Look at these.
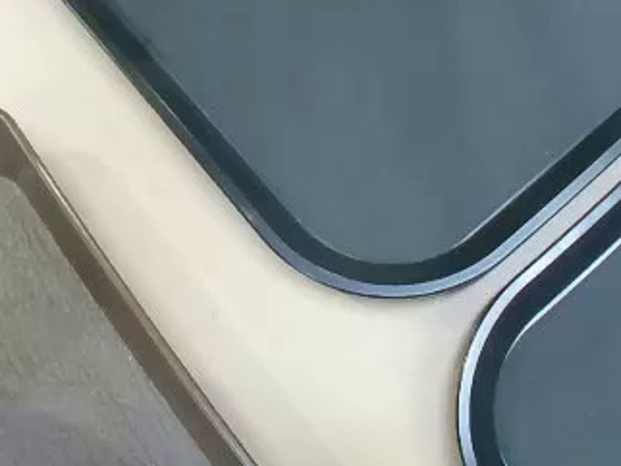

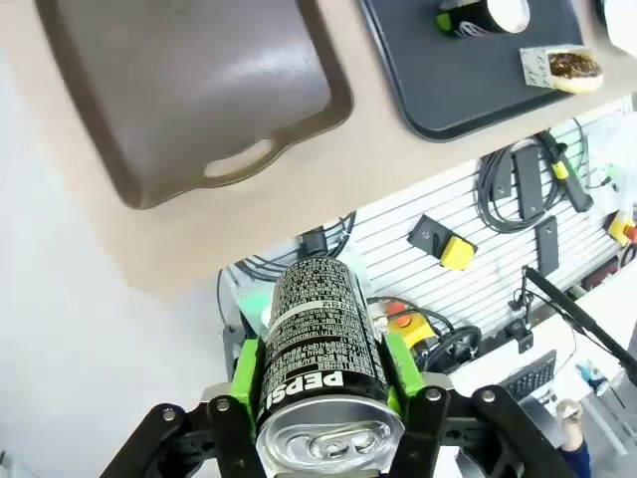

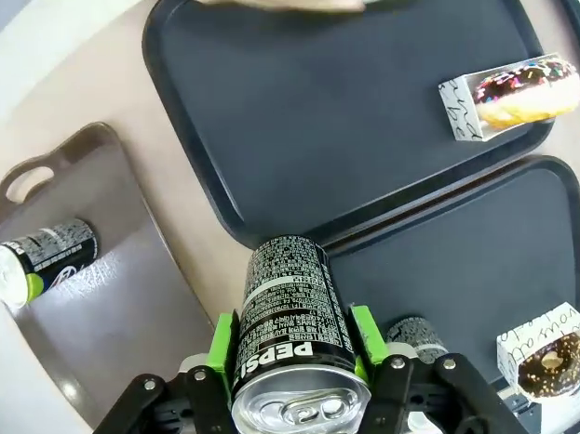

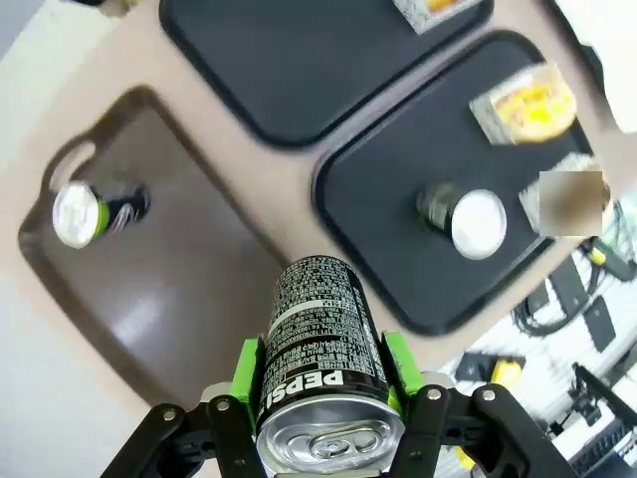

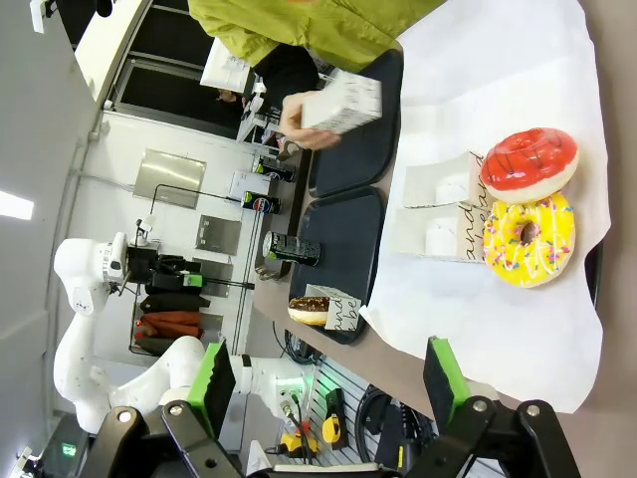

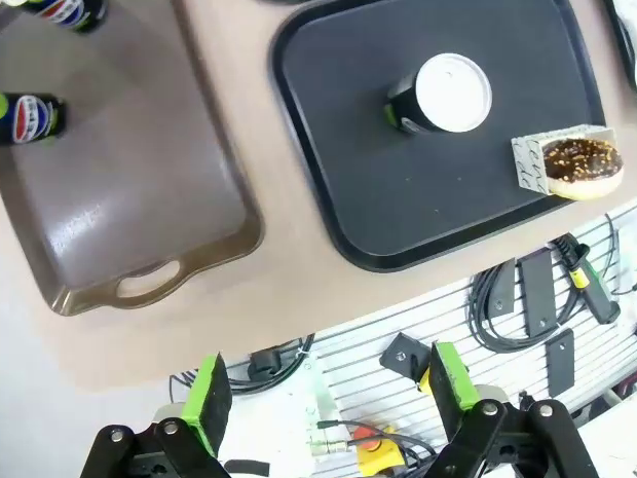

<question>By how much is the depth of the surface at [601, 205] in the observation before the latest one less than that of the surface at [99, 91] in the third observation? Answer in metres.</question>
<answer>0.050 m.</answer>
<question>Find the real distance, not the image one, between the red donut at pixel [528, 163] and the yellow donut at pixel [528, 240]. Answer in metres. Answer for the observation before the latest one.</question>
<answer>0.072 m.</answer>
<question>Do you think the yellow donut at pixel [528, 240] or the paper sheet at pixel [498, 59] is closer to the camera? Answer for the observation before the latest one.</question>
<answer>The yellow donut.</answer>
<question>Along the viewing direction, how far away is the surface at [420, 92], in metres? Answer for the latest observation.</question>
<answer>0.217 m.</answer>
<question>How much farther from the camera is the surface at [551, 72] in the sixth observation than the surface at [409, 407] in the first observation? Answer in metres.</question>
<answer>0.084 m.</answer>
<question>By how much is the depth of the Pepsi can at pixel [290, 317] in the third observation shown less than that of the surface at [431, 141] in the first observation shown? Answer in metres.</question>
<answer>0.139 m.</answer>
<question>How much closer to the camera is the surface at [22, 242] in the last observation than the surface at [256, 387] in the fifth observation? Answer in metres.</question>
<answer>0.687 m.</answer>
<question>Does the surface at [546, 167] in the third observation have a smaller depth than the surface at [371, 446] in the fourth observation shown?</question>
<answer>No.</answer>
